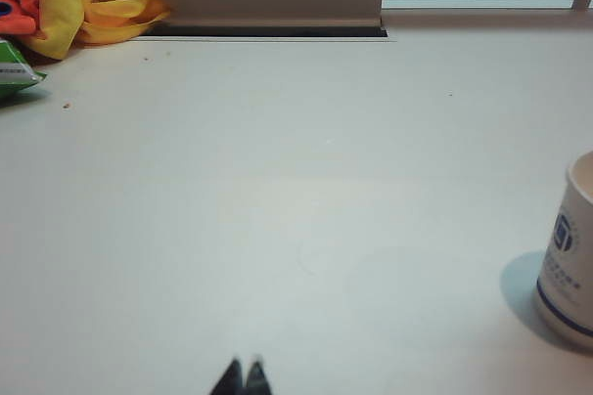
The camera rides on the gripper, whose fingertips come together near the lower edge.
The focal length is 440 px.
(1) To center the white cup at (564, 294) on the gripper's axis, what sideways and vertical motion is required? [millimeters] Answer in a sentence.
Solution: It's 146 millimeters to the right and 71 millimeters down.
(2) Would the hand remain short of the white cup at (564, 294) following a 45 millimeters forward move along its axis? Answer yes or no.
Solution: yes
